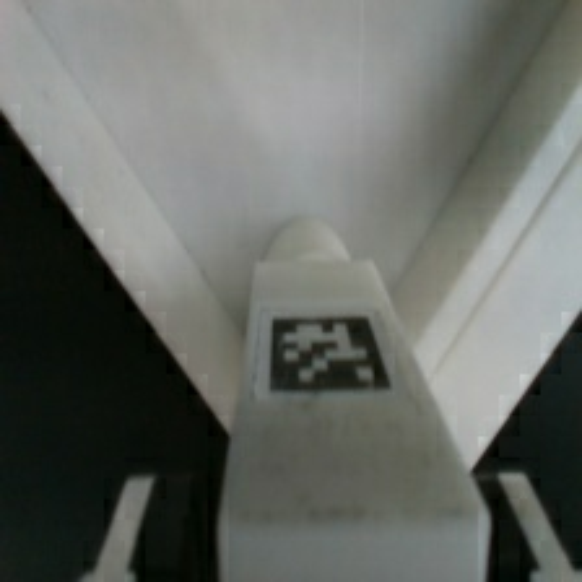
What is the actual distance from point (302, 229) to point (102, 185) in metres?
0.06

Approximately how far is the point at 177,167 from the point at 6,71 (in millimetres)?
45

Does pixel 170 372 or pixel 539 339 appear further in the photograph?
pixel 170 372

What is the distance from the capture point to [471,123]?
130 millimetres

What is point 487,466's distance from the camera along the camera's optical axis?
0.494 feet

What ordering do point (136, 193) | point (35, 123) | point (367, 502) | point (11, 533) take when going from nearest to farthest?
point (367, 502) < point (35, 123) < point (136, 193) < point (11, 533)

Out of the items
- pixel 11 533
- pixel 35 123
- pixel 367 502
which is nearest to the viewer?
pixel 367 502

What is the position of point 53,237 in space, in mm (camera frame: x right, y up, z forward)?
(-77, 9, 132)

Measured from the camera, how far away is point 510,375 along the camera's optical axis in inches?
4.56

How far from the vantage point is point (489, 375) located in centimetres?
11.6

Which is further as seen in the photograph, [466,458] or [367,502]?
[466,458]

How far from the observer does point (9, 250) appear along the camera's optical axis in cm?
13.2

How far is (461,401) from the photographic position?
0.384 feet

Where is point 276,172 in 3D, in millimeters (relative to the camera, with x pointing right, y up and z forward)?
(-6, 20, 130)

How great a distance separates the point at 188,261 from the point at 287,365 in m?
0.07

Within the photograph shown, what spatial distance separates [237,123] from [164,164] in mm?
24

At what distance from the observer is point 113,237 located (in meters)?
0.11

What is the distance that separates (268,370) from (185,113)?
7.1cm

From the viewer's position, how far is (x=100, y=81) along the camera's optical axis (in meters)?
0.12

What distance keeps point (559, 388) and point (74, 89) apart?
16.9 cm

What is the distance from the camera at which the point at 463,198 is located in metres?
0.13

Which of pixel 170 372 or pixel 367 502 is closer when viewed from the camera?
pixel 367 502

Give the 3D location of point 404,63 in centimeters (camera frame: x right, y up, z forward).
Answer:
(3.3, 3.8, 12.6)
